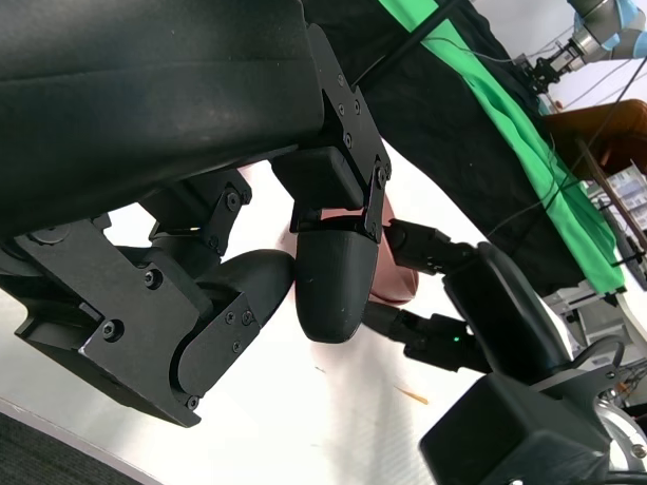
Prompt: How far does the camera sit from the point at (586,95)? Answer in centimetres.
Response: 136.2cm.

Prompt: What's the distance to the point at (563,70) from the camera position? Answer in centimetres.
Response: 114.4cm.

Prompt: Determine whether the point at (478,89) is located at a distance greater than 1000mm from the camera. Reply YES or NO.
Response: NO.

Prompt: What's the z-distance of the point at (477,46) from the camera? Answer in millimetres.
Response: 953mm.

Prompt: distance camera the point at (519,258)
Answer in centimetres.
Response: 99.1cm.

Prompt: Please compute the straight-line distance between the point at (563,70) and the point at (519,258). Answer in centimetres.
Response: 58.0cm.

